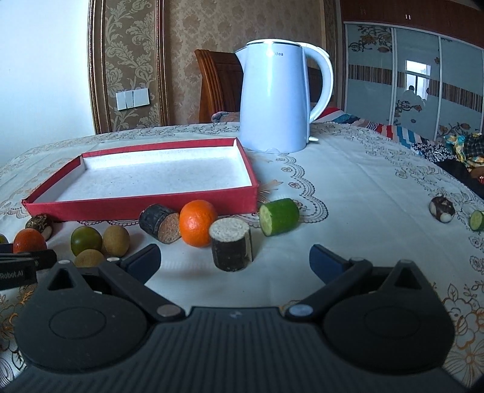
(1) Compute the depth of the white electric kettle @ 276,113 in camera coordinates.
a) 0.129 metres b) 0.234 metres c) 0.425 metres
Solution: c)
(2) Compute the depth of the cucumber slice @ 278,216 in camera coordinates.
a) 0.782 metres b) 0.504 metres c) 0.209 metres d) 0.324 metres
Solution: c)
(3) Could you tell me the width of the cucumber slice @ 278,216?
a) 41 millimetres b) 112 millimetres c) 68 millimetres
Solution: a)
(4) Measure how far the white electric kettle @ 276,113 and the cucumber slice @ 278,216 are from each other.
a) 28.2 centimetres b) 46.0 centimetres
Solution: a)
